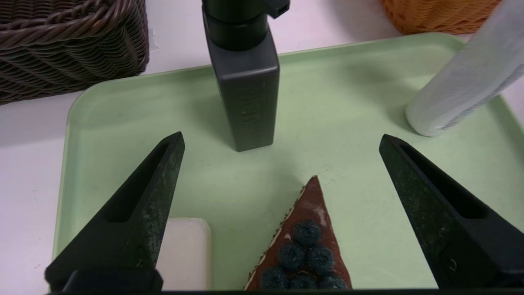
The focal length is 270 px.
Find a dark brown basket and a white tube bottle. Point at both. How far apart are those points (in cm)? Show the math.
Dark brown basket: pixel (73, 41), depth ≈ 17.0 cm
White tube bottle: pixel (484, 68), depth ≈ 15.9 cm
Gap across the image ≈ 25.9 cm
Depth gap = 17.0 - 15.9 = 1.1 cm
Total distance = sqrt(gap across the image^2 + depth gap^2) = sqrt(25.9^2 + 1.1^2) = 25.9 cm
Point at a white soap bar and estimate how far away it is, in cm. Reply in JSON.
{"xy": [184, 256], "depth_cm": 17.0}
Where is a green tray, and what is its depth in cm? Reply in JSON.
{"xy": [350, 84], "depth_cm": 25.2}
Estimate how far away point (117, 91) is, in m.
0.247
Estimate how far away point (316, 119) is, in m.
0.238
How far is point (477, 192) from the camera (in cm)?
21.0
